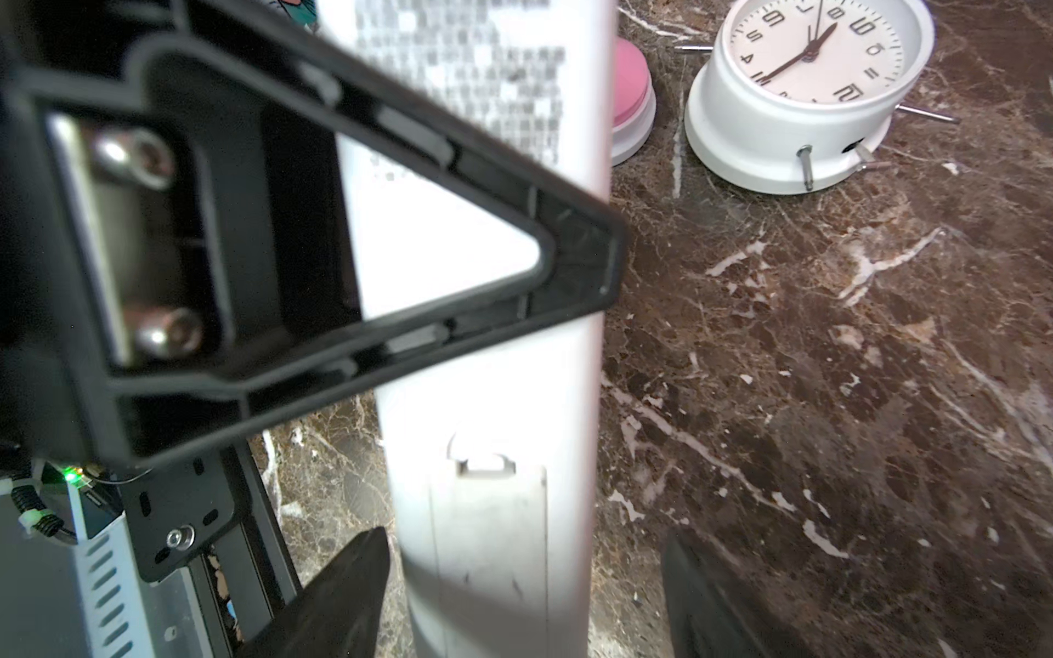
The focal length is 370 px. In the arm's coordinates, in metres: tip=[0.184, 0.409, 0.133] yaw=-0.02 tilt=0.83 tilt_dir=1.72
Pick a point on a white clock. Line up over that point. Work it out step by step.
White clock: pixel (806, 78)
Going straight down, the gripper lands at: (517, 551)
Error right in the image ≈ 0.150 m
Error up in the image ≈ 0.211 m
Image right, in the arm's axes = (cos(yaw), sin(yaw)) = (cos(-0.02), sin(-0.02)) = (1.000, -0.020)
Image up, in the arm's axes = (-sin(yaw), cos(yaw)) = (0.020, 1.000)
Move = error right · image right + error up · image up = 0.150 · (1.000, -0.020) + 0.211 · (0.020, 1.000) = (0.154, 0.208) m
New position = tip + move = (0.184, 0.409) + (0.154, 0.208) = (0.338, 0.617) m
Length of the move = √(0.154² + 0.208²) = 0.259 m
Lined up before moving (within 0.02 m)? 0.259 ≥ 0.02, so no
